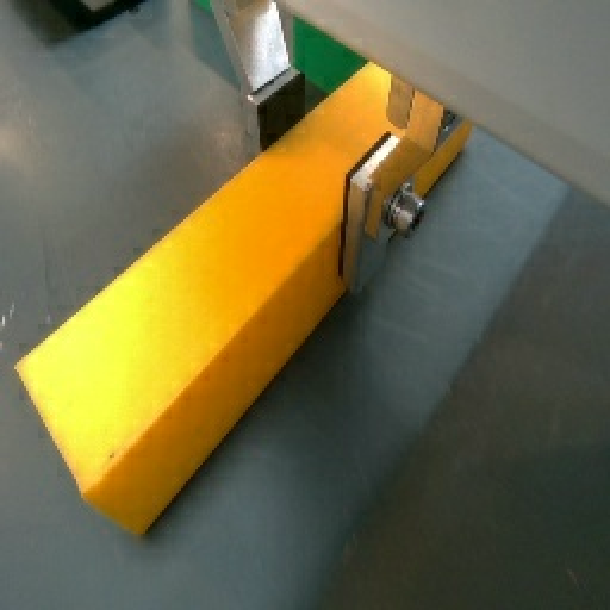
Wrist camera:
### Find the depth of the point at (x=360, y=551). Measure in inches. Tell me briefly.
It's roughly 4.2 inches from the lens.

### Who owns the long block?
The photo can't tell us that.

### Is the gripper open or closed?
The gripper is partly open, with its fingers on either side of a block.

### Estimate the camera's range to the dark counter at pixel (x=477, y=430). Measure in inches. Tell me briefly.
It's about 4.3 inches away.

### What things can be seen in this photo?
A long yellow block, metal gripper fingers, a grey surface, and a bit of something green are in view.

